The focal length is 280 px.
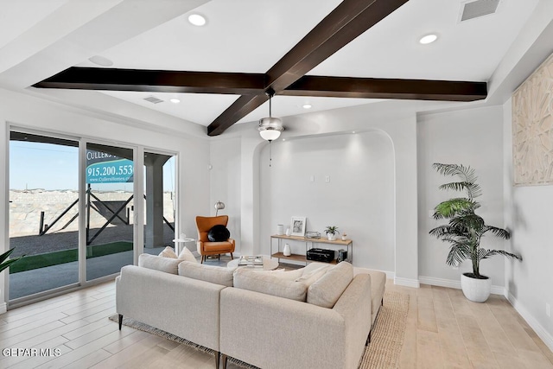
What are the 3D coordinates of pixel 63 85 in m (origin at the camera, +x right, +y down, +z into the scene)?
(-2.49, -1.16, 3.22)

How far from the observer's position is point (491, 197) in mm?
3799

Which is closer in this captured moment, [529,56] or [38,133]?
[529,56]

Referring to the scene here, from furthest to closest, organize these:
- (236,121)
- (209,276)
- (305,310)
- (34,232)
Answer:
(236,121)
(34,232)
(209,276)
(305,310)

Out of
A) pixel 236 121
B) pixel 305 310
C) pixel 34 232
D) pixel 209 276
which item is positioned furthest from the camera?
pixel 236 121

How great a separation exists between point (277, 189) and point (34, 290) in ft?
13.0

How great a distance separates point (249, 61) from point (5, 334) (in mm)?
3701

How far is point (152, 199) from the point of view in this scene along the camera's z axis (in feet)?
17.1

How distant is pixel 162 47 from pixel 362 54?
200 cm

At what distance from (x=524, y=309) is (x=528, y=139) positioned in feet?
6.12

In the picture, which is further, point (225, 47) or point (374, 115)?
point (374, 115)

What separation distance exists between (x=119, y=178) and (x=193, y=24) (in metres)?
3.25

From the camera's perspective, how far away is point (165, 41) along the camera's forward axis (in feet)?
8.52

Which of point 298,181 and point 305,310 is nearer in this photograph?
point 305,310

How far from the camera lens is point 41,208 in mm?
3674

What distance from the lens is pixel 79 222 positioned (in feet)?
13.2

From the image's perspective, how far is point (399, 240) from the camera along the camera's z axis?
4168 millimetres

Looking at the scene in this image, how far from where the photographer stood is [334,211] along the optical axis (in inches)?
195

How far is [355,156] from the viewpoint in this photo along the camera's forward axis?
481cm

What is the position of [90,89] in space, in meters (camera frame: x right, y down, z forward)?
(-2.27, -1.16, 3.36)

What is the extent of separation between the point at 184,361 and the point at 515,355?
2832mm

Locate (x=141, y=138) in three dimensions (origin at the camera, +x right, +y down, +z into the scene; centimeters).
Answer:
(-241, -82, 490)

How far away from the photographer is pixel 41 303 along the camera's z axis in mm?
3490
